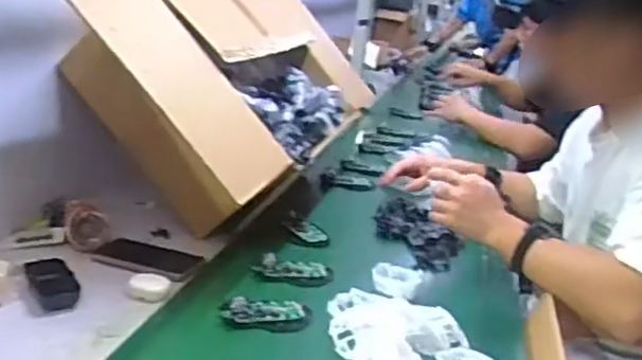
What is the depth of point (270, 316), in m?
0.839
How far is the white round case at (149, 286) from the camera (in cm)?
87.8
